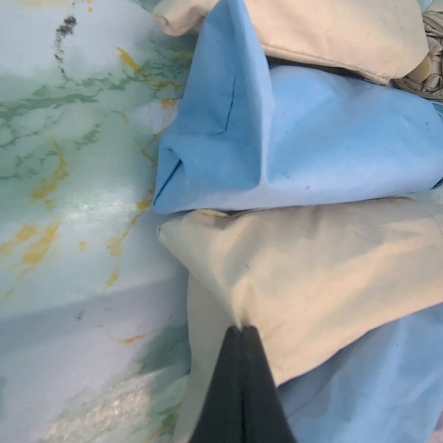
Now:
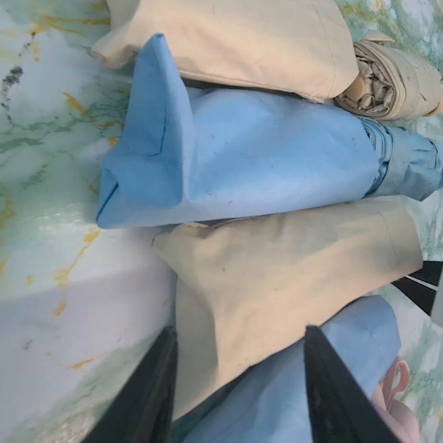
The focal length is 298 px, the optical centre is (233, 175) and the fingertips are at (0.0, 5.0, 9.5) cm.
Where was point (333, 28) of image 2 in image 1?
out of view
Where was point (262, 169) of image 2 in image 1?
[338, 152]
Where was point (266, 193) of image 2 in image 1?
[342, 180]
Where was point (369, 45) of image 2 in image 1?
[438, 18]
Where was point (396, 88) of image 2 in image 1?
out of view
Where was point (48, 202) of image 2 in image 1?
[100, 165]
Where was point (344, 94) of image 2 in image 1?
[409, 74]
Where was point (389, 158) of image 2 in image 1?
out of view
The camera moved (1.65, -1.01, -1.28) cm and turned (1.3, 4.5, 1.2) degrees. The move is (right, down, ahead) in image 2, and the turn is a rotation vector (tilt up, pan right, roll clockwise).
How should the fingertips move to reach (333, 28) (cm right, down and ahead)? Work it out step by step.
Same point in image 1: out of view, so can't triangulate
Depth ≈ 18.7 cm
Right of the camera ≈ 6.3 cm
Down from the camera ≈ -8.6 cm
From the fingertips = (right, down, depth) - fingertips = (6.3, -8.6, 18.7) - (0.0, 5.0, 9.5) = (6.3, -13.6, 9.2) cm
Would the fingertips close on that exact spot? no
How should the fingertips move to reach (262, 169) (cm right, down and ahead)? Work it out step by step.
Same point in image 1: (338, 152)
Lens distortion: small
Without the rotation = (338, 152) rotated by (-1.3, -4.5, -1.2) degrees = (312, 157)
Disparity in x = 312 - 262 = 50 px
Pixels from centre = 312 - 233 = 79 px
Depth = (focal length · move right - pixels from centre · move ahead) / disparity = (298 · 1.65 - 79 · (-1.28)) / 50 = (491.7 - (-101.12)) / 50 = 592.82 / 50 = 11.9 cm
Right of the camera = (x - centre x) · depth / focal length = (262 - 233) · 11.9 / 298 = 1.2 cm
Down from the camera = (y - centre y) · depth / focal length = (169 - 175) · 11.9 / 298 = -0.2 cm
From the fingertips = (right, down, depth) - fingertips = (1.2, -0.2, 11.9) - (0.0, 5.0, 9.5) = (1.2, -5.2, 2.4) cm
Would the fingertips close on that exact spot? no
